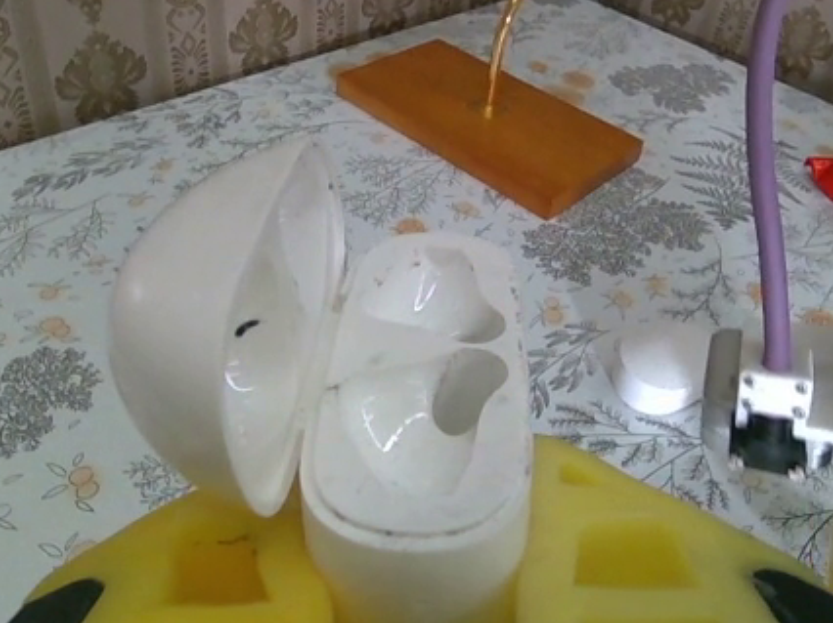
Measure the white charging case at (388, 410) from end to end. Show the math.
Actual size: about 4.3 cm
Edge pixels: (179, 201), (524, 546)
Size in the image = sqrt((524 - 179)^2 + (546 - 201)^2) = 488 px
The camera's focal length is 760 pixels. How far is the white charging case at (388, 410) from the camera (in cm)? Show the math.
Distance = focal length * actual size / size in the image = 760 * 4.3 / 488 = 6.7 cm
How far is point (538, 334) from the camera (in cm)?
42.2
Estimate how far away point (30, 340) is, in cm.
38.2
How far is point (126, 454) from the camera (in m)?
0.337
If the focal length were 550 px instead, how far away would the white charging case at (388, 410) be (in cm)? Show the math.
Distance = focal length * actual size / size in the image = 550 * 4.3 / 488 = 4.8 cm
